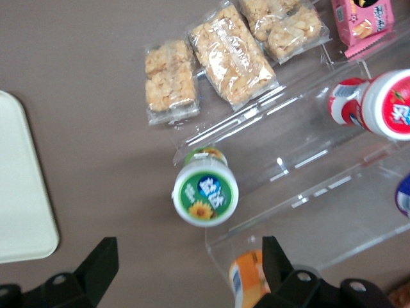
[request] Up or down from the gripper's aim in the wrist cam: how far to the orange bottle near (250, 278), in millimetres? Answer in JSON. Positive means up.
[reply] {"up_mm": -57}
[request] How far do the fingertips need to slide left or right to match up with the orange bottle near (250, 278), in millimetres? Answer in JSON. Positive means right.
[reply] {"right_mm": 45}
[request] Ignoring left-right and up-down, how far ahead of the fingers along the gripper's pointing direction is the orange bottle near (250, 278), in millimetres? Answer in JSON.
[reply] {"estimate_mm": 45}
